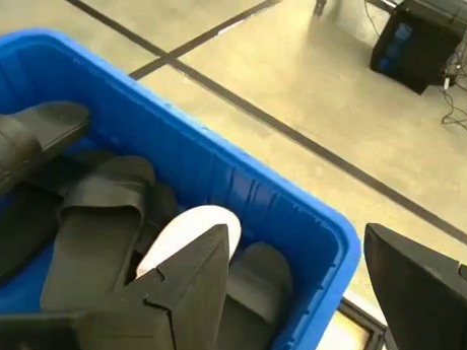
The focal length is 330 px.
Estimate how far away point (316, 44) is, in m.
2.618
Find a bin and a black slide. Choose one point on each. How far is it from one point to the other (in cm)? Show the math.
Bin: at (29, 67), depth ≈ 49.0 cm
Black slide: at (103, 211), depth ≈ 44.5 cm
Gap in the image plane ≈ 25.0 cm
Depth gap = 49.0 − 44.5 = 4.5 cm
Straight-line distance = √(gap in the image plane² + depth gap²) = √(25.0² + 4.5²) = 25.4 cm
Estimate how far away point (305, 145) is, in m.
1.958
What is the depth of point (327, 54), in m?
2.563
